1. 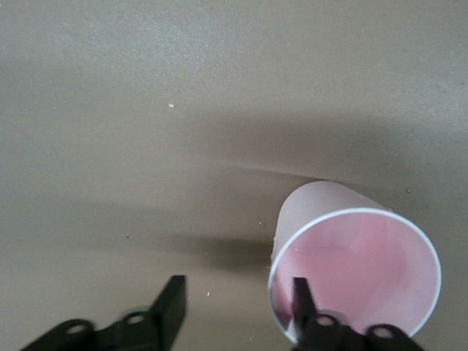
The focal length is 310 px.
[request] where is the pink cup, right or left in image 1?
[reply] right
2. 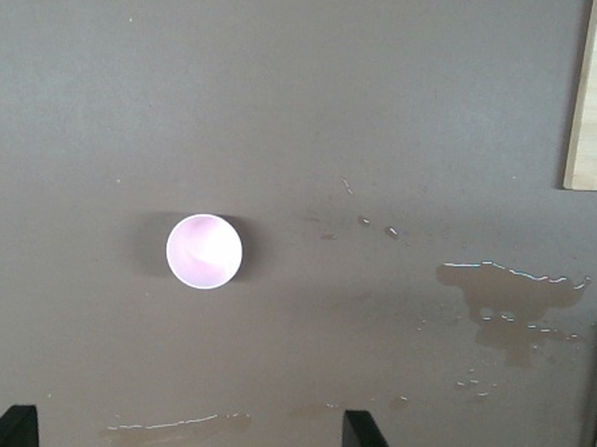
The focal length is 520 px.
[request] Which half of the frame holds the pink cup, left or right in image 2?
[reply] left
